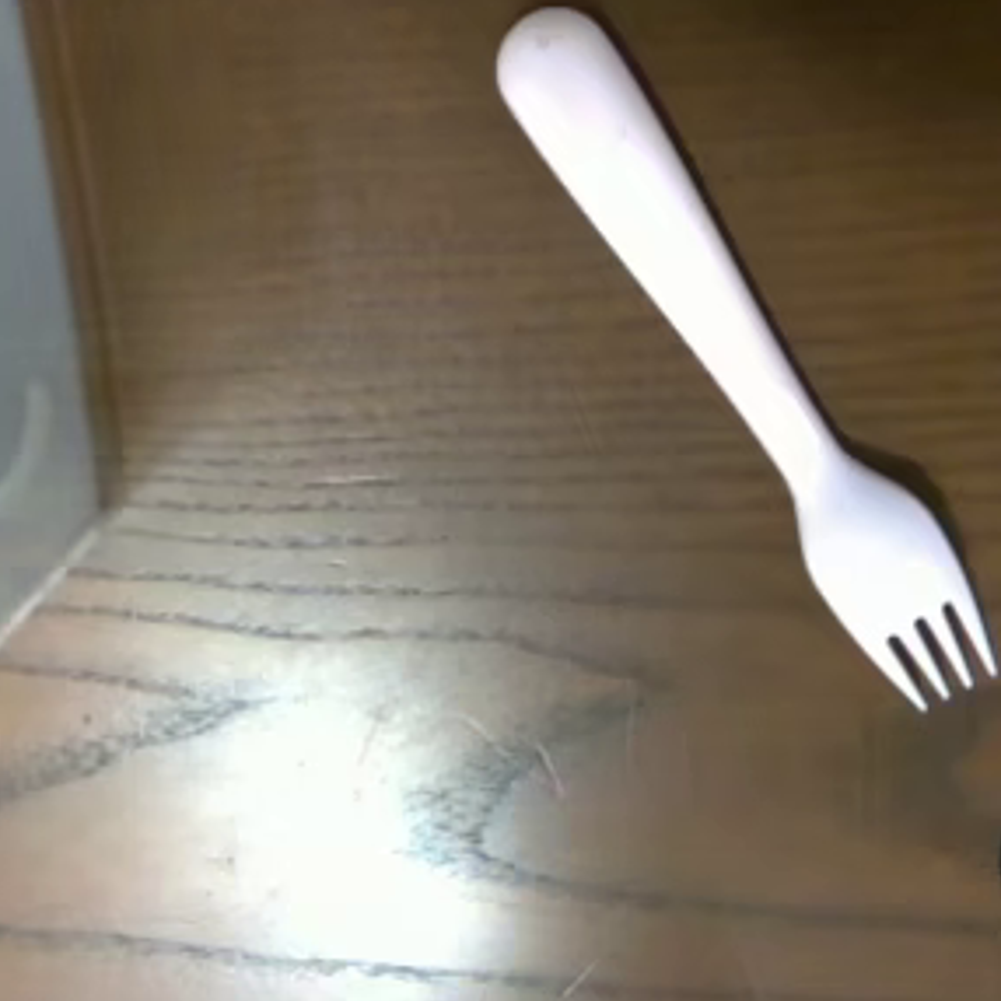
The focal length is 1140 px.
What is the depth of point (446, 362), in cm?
22.8
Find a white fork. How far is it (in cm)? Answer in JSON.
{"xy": [873, 540], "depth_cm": 22.0}
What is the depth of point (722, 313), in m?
0.219
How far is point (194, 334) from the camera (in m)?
0.231
